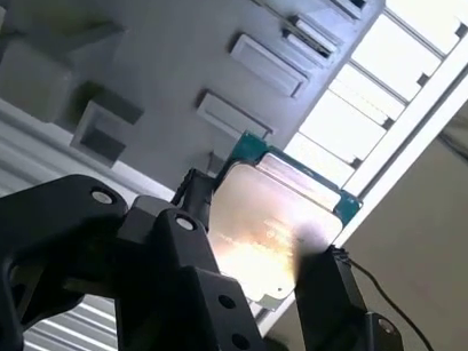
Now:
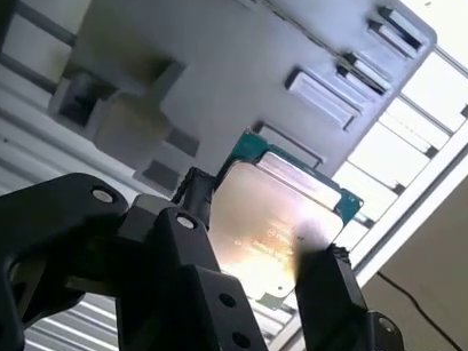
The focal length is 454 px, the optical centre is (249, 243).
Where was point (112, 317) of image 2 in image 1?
hidden
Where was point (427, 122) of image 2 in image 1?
[380, 91]
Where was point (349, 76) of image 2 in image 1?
[292, 38]
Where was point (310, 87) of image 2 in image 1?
[254, 51]
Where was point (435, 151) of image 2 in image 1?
[391, 122]
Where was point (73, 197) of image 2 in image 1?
on the gripper
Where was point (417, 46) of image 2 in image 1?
[361, 5]
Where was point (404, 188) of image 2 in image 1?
[361, 162]
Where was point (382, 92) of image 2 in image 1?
[328, 54]
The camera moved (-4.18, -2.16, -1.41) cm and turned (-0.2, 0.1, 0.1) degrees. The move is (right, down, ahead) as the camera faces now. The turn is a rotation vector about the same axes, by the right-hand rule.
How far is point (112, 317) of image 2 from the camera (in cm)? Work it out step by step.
Same point in image 1: hidden, so can't triangulate
Estimated depth ≈ 45.9 cm
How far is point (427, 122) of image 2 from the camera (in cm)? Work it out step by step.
Same point in image 1: (380, 91)
Lens distortion: small
Corrected for the turn = (380, 91) rotated by (0.2, -0.1, -0.1) degrees = (379, 89)
Parallax in x = 379 − 427 = -48 px
Pixels from centre = 379 − 249 = 130 px
Depth = (focal length × move right − pixels from centre × move ahead) / parallax = (454 × (-4.18) − 130 × (-1.41)) / (-48) = (-1897.72 − (-183.3)) / (-48) = -1714.42 / (-48) = 35.7 cm
